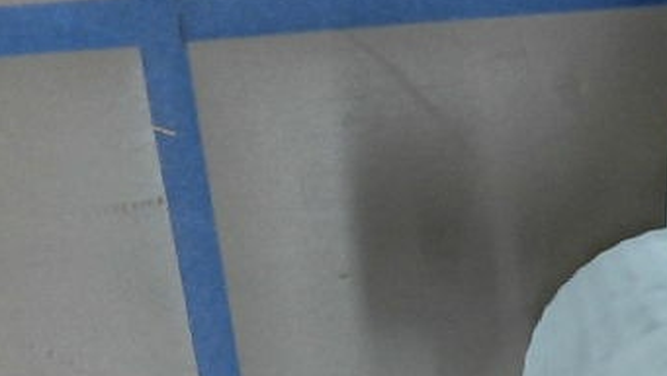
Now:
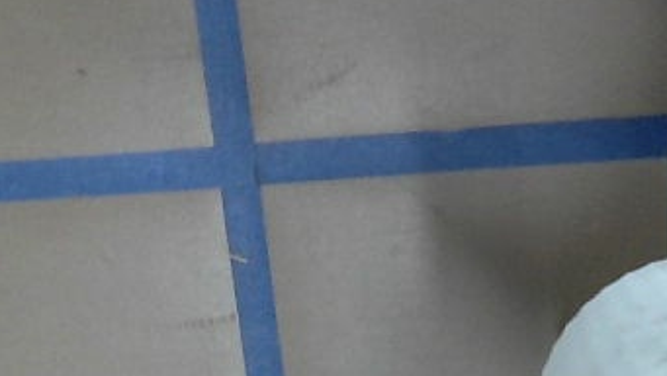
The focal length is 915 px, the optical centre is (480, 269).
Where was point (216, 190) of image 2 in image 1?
[134, 49]
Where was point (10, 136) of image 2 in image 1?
out of view
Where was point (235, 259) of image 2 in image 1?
[160, 131]
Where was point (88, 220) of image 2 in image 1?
out of view
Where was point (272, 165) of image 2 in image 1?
[200, 17]
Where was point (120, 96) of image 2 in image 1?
out of view
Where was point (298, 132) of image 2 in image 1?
out of view
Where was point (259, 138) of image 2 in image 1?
out of view
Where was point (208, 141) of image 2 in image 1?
out of view
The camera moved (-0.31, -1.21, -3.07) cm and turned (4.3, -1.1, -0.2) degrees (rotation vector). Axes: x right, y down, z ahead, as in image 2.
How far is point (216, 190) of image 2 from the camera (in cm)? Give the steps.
Same point in image 1: (134, 49)
Lens distortion: small
Without the rotation = (134, 49) rotated by (-4.3, 1.1, 0.2) degrees = (160, 121)
Parallax in y = 121 - 190 = -69 px
Pixels from centre = 121 - 269 = -148 px
Depth = (focal length * move down - pixels from centre * move ahead) / parallax = (915 * (-1.21) - (-148) * (-3.07)) / (-69) = (-1107.15 - 454.36) / (-69) = -1561.51 / (-69) = 22.6 cm
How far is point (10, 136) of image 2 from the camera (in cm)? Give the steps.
Same point in image 1: out of view, so can't triangulate
Depth by eye ~ 22.2 cm
